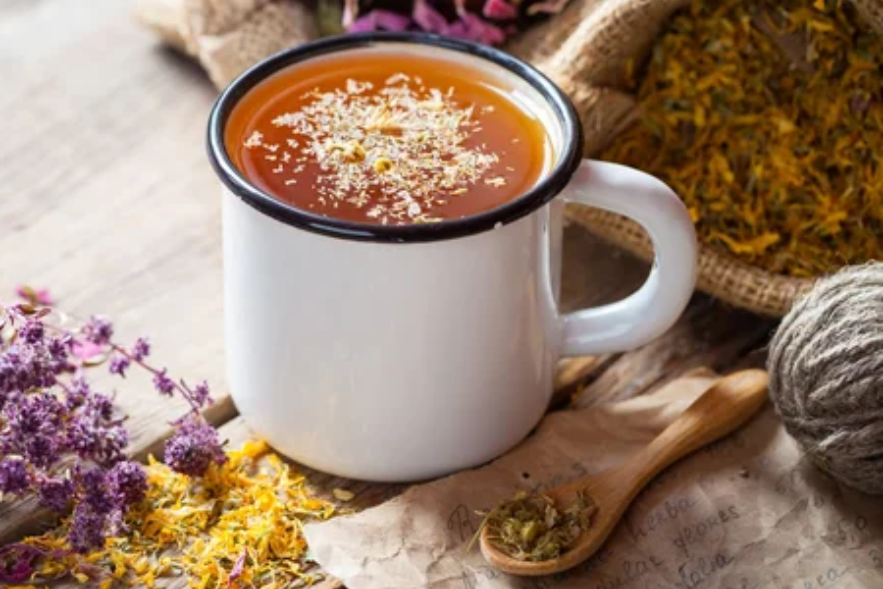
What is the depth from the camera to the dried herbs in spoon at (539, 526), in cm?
44.7
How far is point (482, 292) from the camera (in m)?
0.451
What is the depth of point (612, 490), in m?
0.465
